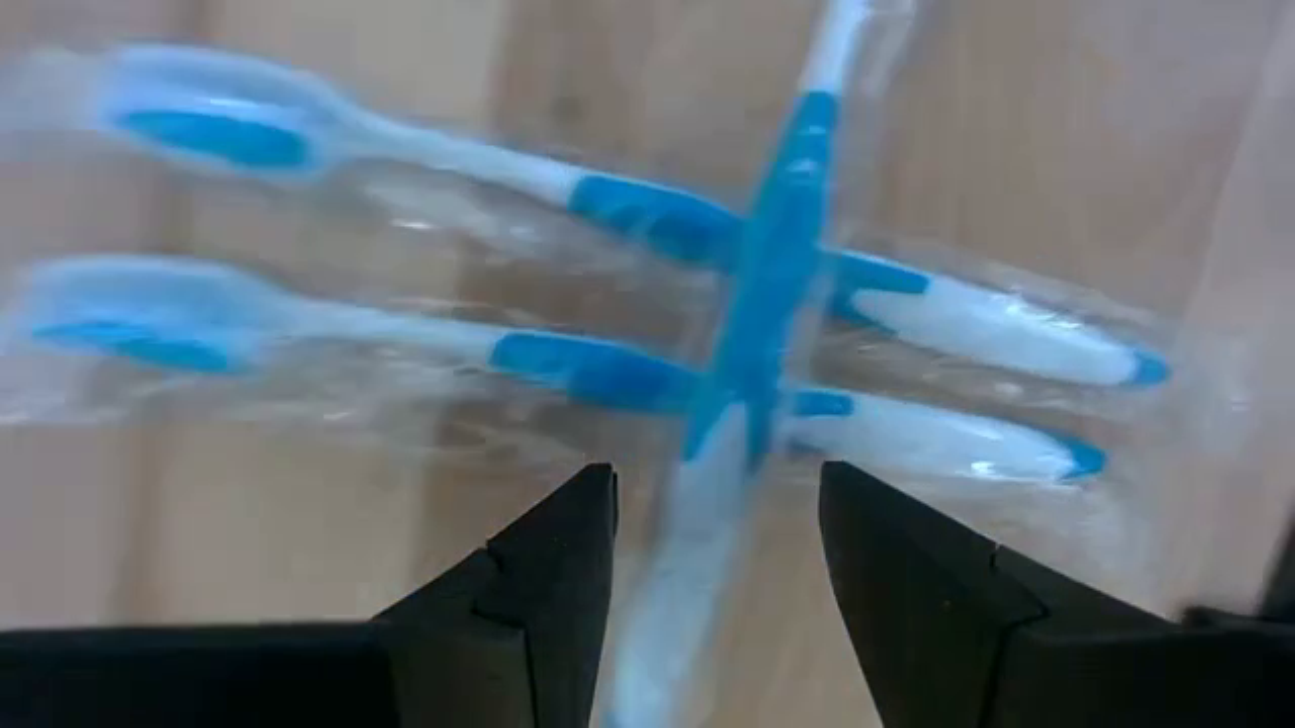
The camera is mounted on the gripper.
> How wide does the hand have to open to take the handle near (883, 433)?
0.5 in.
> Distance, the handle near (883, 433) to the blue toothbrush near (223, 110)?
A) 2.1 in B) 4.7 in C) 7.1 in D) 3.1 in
B)
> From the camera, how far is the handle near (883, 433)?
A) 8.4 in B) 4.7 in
B)
